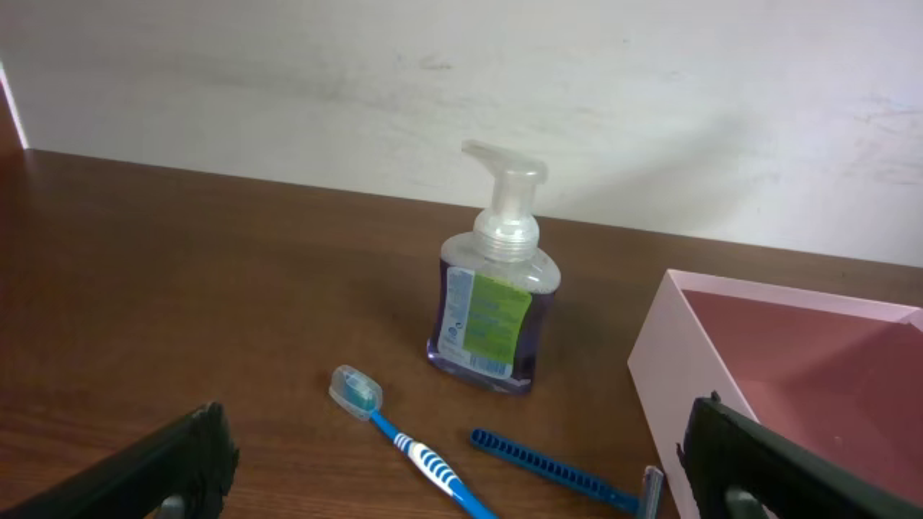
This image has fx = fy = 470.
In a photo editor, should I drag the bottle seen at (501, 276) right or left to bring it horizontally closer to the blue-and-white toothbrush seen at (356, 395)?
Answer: left
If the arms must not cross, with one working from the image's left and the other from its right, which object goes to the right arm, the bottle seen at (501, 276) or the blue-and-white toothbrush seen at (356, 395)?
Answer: the bottle
